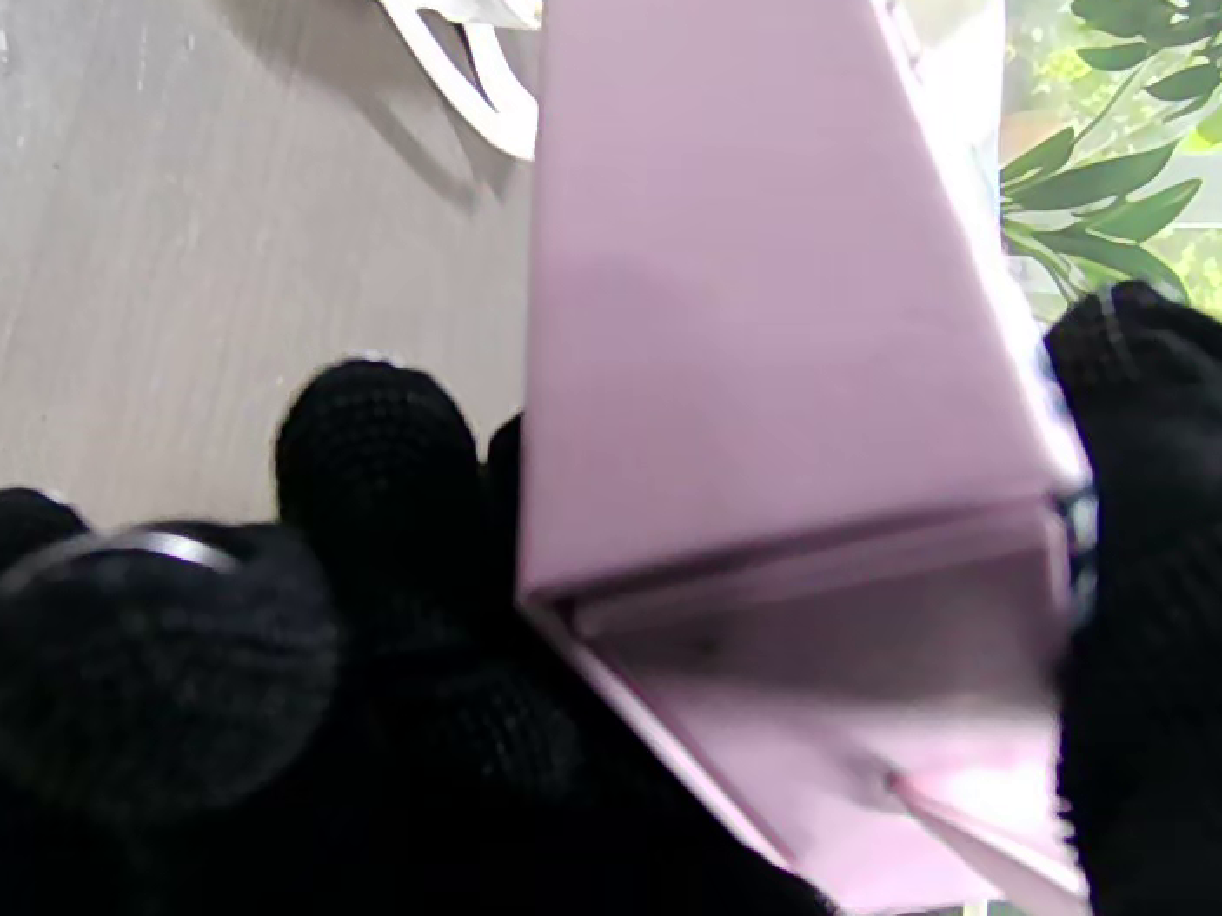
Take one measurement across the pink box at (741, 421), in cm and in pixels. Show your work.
Physical span ≈ 3.8 cm
Edge pixels: (526, 418), (1072, 427)
Span in pixels = √((1072 - 526)² + (427 - 418)²) = 546 px
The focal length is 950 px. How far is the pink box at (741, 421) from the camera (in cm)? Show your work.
Depth = focal length · physical span / span in pixels = 950 · 3.8 / 546 = 6.6 cm
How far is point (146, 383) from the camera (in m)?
0.237
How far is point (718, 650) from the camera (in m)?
0.071
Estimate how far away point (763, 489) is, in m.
0.066
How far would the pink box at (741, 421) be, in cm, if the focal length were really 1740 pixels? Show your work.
Depth = focal length · physical span / span in pixels = 1740 · 3.8 / 546 = 12.1 cm
